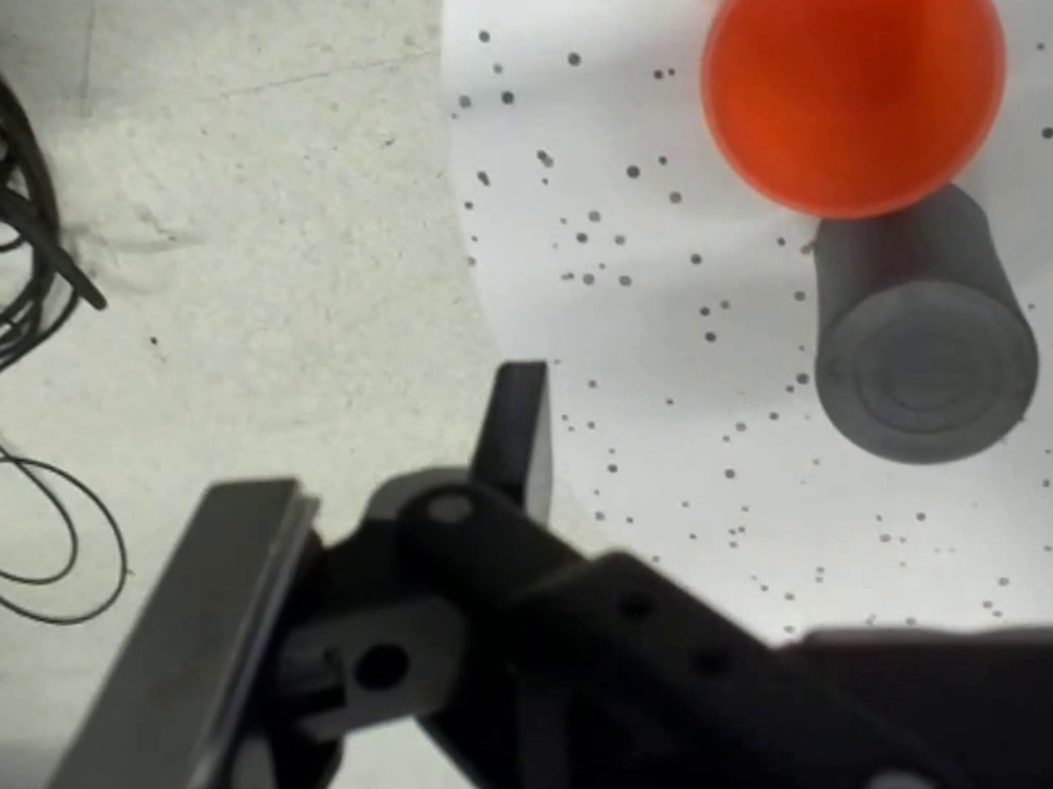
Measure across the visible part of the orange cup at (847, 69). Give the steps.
Real span: about 5.7 cm
Opposite edges: (712, 26), (993, 117)
Apparent span = sqrt((993 - 712)^2 + (117 - 26)^2) = 295 px
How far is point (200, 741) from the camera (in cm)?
8.1
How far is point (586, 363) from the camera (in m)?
0.29
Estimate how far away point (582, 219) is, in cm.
27.1
